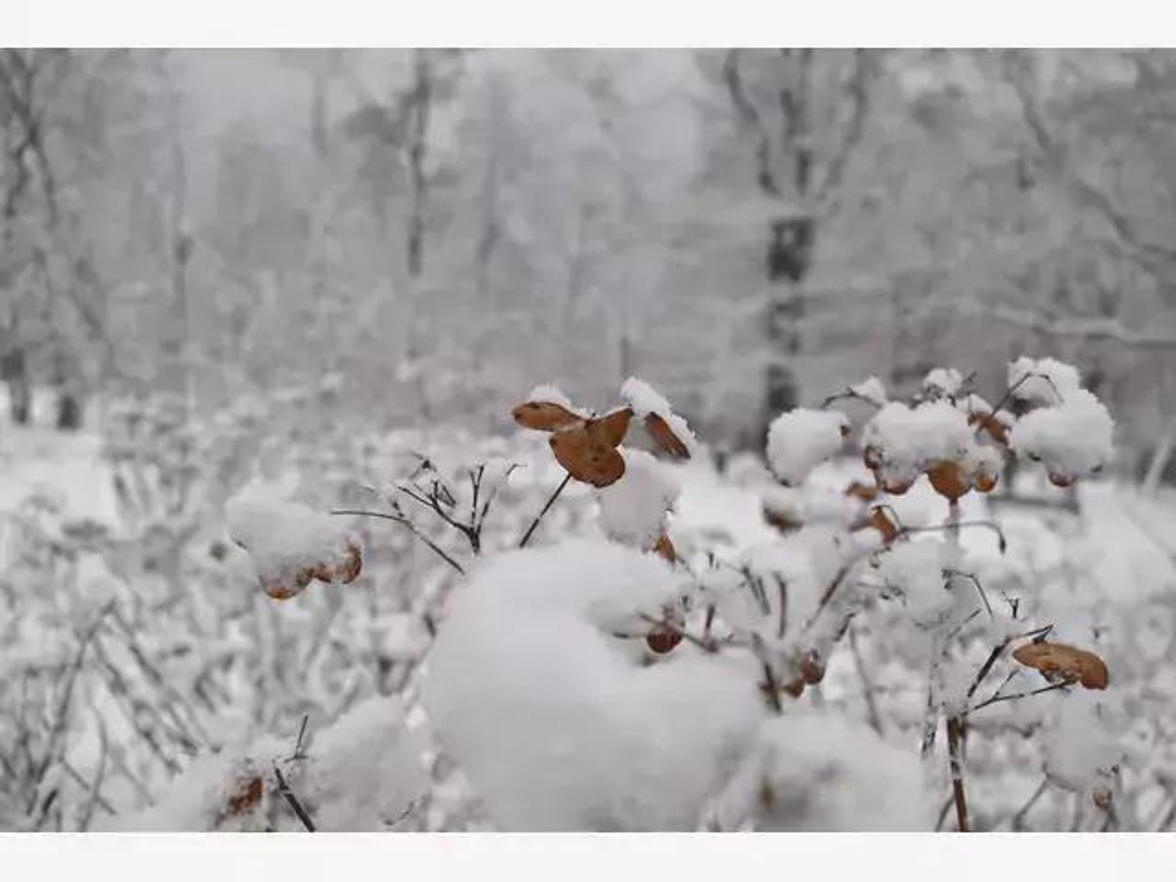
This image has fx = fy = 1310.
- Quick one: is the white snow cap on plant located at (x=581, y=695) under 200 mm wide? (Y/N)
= Y
